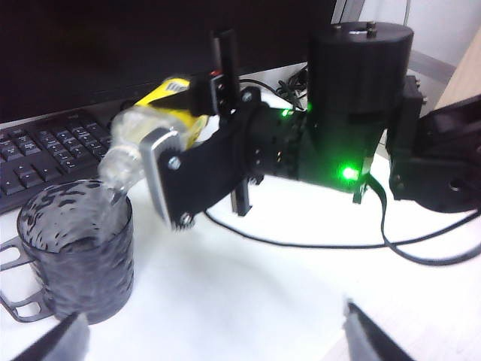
<question>Say how far the tool tip is from the cup seen at (76, 256).</question>
<answer>6.7 inches.</answer>
